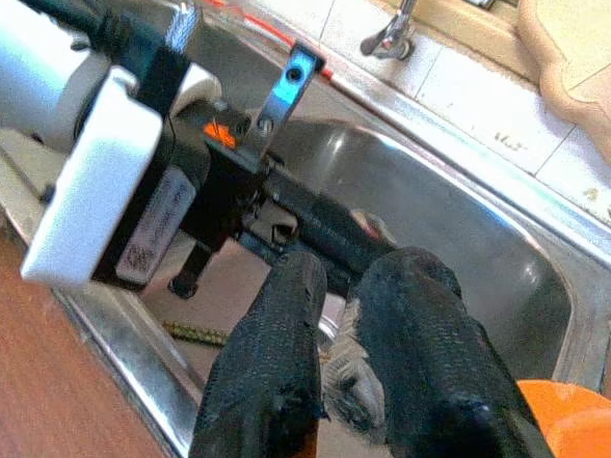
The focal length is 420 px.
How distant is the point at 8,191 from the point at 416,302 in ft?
0.840

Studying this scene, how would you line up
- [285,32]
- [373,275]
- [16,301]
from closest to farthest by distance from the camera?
[373,275], [16,301], [285,32]

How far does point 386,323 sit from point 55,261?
7.3 centimetres

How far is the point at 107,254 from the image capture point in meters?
0.105

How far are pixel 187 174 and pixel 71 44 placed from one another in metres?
0.070

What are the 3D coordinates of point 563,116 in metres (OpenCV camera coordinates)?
(0.287, -0.125, 0.457)

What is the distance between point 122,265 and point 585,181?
517 mm

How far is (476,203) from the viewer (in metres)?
0.463

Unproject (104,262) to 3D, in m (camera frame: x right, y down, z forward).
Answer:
(-0.050, 0.008, 0.105)

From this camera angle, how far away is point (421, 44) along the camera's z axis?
0.547 meters

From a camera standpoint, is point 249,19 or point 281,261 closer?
point 281,261

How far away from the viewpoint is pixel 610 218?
46.3 centimetres

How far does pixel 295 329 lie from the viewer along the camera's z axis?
0.070 m

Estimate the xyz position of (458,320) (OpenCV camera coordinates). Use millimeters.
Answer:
(26, 15, 70)

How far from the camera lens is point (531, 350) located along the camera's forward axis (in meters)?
0.363

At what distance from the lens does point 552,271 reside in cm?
40.8

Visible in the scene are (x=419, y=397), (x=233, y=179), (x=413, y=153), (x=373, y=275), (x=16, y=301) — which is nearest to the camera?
(x=419, y=397)

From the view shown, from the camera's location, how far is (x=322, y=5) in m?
0.631

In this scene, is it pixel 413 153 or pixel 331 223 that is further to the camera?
pixel 413 153

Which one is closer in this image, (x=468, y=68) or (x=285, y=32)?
(x=468, y=68)

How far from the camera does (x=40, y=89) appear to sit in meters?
0.137

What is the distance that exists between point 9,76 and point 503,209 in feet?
1.482

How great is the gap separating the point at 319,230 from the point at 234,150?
1.81 inches
